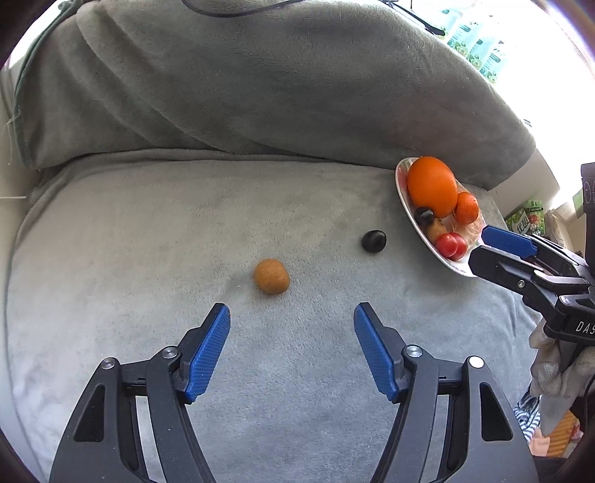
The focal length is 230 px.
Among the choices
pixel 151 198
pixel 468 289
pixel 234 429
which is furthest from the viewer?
pixel 468 289

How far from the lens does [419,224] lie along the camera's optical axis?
0.739 feet

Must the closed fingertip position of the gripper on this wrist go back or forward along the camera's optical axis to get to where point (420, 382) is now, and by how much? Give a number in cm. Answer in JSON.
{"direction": "back", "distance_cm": 7.4}

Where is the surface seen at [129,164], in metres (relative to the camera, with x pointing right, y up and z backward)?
(-0.186, 0.093, -0.198)

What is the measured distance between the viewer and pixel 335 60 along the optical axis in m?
0.136

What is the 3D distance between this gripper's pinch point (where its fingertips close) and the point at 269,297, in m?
0.048

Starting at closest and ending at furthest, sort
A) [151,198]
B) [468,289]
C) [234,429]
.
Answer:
1. [234,429]
2. [151,198]
3. [468,289]

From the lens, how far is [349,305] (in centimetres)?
18.6

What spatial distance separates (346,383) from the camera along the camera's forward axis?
154 mm

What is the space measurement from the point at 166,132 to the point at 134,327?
0.186 meters

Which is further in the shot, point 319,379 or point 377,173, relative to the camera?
point 377,173

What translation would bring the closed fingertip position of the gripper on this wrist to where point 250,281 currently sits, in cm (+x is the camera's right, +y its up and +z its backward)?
(-3.3, 0.7, -4.7)

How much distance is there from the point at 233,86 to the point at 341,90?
93 millimetres

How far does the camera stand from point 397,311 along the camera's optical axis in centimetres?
19.3

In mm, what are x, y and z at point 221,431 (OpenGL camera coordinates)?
(-52, -133, -117)

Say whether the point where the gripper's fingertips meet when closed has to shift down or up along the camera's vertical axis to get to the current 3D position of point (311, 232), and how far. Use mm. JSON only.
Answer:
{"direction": "up", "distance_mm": 48}

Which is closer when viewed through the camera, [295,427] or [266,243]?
[295,427]

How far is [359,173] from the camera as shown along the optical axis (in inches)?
10.45

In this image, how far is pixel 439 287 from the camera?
0.217m

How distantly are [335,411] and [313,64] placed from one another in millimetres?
272

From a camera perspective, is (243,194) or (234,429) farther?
(243,194)

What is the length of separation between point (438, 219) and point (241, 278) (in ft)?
0.736

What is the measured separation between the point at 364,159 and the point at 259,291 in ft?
0.687

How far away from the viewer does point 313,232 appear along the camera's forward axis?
0.211 metres

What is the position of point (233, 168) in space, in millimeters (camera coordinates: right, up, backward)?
(-63, 83, -226)

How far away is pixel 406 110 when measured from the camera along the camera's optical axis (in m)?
0.194

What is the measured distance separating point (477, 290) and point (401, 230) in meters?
0.148
